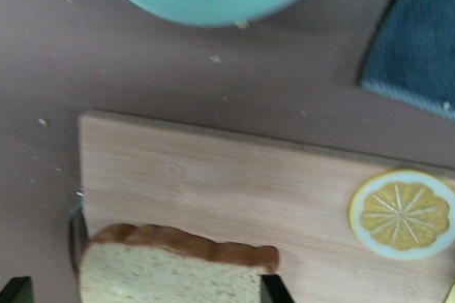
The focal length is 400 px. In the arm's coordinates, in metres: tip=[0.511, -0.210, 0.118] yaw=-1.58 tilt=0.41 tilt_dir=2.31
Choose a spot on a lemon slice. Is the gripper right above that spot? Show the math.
Lemon slice: pixel (404, 213)
Spot straight below the gripper: (206, 168)
Gap right in the picture ≈ 0.119 m
Gap up in the picture ≈ -0.012 m
Picture right, in the arm's axes = (cos(yaw), sin(yaw)) = (cos(-1.58), sin(-1.58)) = (-0.009, -1.000)
Picture up, in the arm's axes = (-sin(yaw), cos(yaw)) = (1.000, -0.009)
Move = gap right · picture right + gap up · picture up = 0.119 · (-0.009, -1.000) + (-0.012) · (1.000, -0.009) = (-0.013, -0.119) m
Goal = tip + move = (0.511, -0.210) + (-0.013, -0.119) = (0.498, -0.329) m
Length of the move = √((-0.013)² + (-0.119)²) = 0.120 m
Lined up (within 0.02 m)? 0.120 ≥ 0.02, so no
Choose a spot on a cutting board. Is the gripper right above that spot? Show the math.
Cutting board: pixel (220, 186)
Spot straight below the gripper: (206, 168)
Gap right in the picture ≈ 0.010 m
Gap up in the picture ≈ -0.012 m
Picture right, in the arm's axes = (cos(yaw), sin(yaw)) = (cos(-1.58), sin(-1.58)) = (-0.009, -1.000)
Picture up, in the arm's axes = (-sin(yaw), cos(yaw)) = (1.000, -0.009)
Move = gap right · picture right + gap up · picture up = 0.010 · (-0.009, -1.000) + (-0.012) · (1.000, -0.009) = (-0.012, -0.010) m
Goal = tip + move = (0.511, -0.210) + (-0.012, -0.010) = (0.499, -0.220) m
Length of the move = √((-0.012)² + (-0.010)²) = 0.016 m
Lined up (within 0.02 m)? 0.016 < 0.02, so yes
